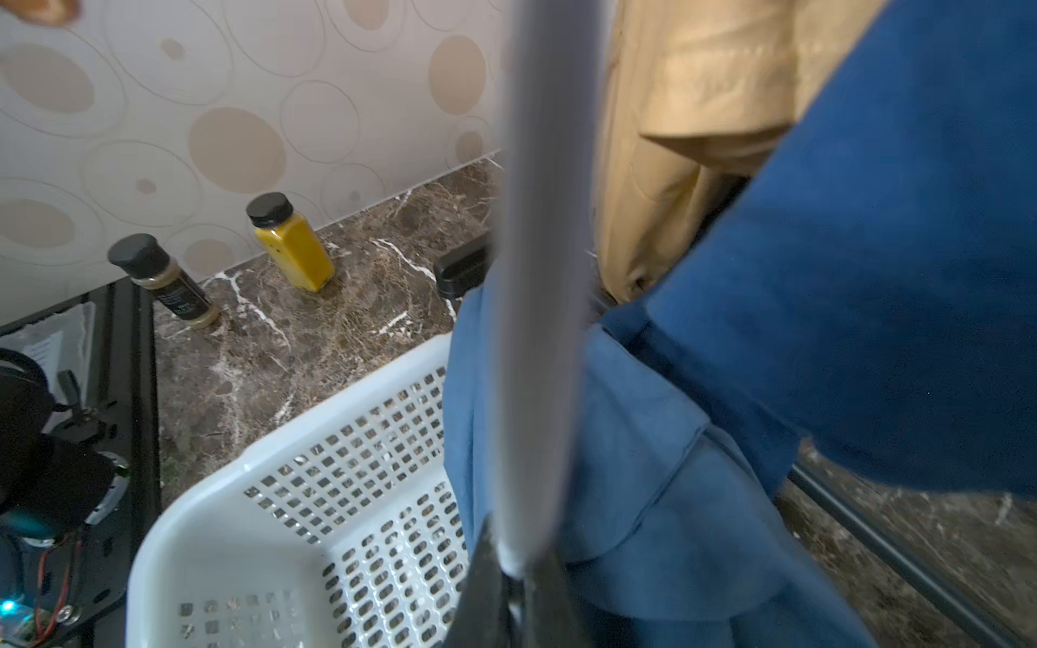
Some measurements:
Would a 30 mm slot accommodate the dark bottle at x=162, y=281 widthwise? No
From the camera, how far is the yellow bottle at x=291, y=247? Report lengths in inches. About 15.9 in from the camera.
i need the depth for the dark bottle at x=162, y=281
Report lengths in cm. Roughly 37.9 cm.
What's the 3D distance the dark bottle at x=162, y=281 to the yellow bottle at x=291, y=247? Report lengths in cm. It comes to 12.9 cm.
